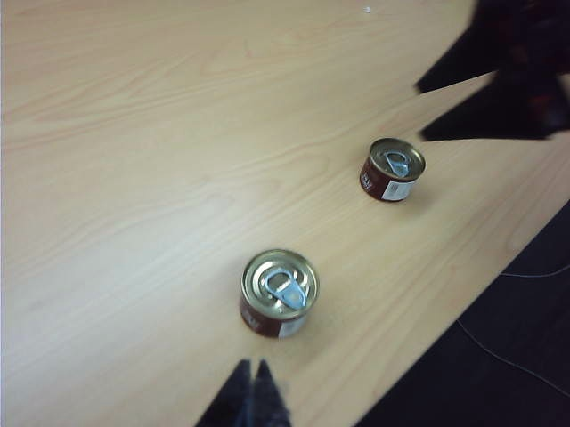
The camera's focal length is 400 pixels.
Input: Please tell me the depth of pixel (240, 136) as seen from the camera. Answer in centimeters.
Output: ~43.3 cm
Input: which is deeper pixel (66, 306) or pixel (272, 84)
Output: pixel (272, 84)
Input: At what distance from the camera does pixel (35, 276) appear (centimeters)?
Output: ~29.8 cm
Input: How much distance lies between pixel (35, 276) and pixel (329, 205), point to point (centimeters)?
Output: ~24.9 cm
